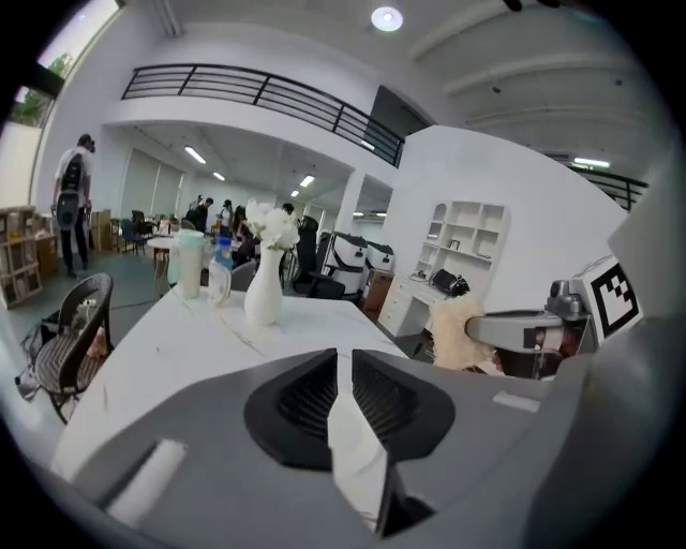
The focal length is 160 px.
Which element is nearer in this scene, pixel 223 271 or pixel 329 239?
pixel 223 271

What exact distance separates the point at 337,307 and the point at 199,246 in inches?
20.94

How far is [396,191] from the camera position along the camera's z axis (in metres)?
3.14

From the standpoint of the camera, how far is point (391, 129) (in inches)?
123.80

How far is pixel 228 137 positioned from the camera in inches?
90.77

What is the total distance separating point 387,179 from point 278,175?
10.018 ft

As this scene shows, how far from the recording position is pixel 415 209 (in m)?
2.61

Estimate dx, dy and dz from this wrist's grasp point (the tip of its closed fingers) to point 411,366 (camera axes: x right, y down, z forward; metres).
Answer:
(0.028, -0.004, -0.038)

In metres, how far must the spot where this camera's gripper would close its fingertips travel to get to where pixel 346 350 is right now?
0.34

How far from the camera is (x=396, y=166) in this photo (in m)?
3.28

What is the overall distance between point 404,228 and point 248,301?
9.471ft

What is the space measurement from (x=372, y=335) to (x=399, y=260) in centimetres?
245.3

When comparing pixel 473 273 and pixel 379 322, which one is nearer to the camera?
pixel 473 273

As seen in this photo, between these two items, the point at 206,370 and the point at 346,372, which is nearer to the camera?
the point at 206,370

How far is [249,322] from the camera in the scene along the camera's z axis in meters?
0.40

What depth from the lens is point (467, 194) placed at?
177.8 cm

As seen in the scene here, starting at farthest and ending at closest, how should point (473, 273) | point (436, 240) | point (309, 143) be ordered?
point (309, 143) → point (436, 240) → point (473, 273)

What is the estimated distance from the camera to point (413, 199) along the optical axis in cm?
268.0

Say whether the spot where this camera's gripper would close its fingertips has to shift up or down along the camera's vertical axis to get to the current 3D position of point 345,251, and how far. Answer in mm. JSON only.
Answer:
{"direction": "up", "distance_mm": 325}

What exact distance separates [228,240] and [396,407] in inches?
19.81

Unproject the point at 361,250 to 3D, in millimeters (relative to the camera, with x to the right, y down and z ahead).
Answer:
(306, -305, 2389)

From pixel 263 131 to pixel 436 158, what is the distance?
299.6 centimetres

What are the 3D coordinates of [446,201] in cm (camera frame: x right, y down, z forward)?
(149.7, -99.4, 196.4)

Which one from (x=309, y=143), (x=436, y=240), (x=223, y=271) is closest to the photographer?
(x=223, y=271)

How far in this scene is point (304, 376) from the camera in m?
0.07

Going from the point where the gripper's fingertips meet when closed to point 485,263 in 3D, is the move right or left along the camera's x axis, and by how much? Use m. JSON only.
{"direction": "right", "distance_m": 1.696}

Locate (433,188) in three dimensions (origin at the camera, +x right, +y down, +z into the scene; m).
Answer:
(1.529, -1.371, 2.300)
